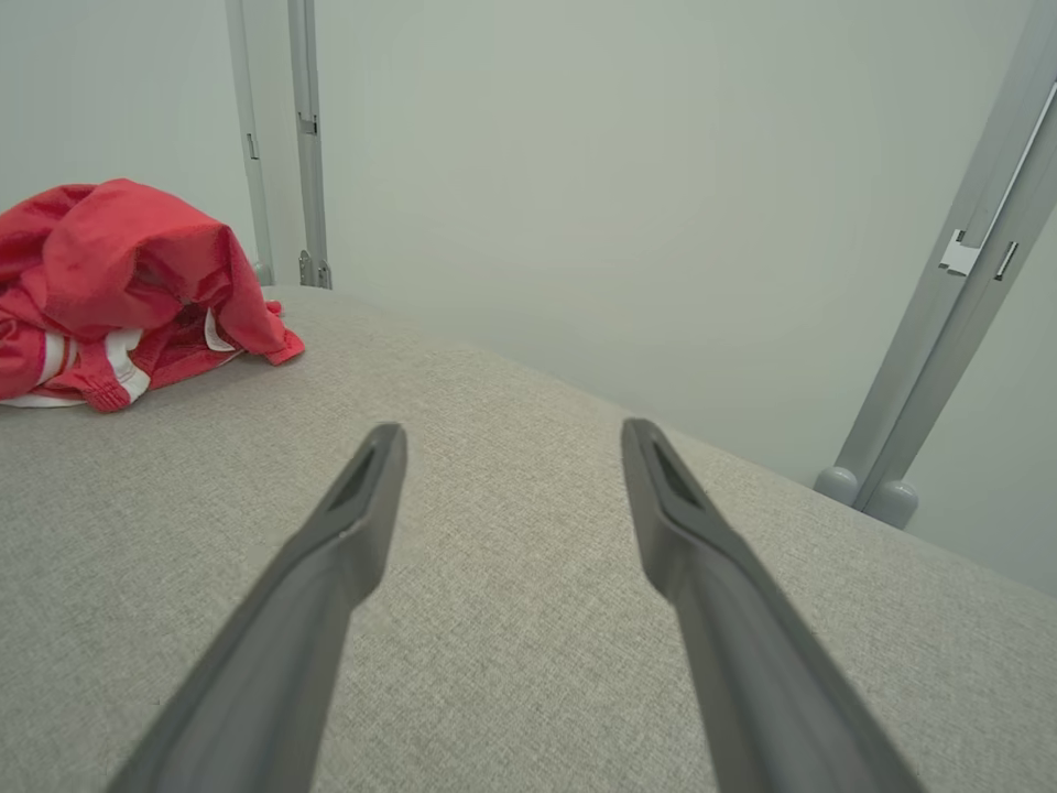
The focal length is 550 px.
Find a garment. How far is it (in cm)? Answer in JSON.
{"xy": [76, 285], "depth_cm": 29.4}
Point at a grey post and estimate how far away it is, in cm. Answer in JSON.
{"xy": [979, 253], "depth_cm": 45.1}
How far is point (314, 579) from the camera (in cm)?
7.3
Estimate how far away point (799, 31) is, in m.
0.480
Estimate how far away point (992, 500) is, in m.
0.499
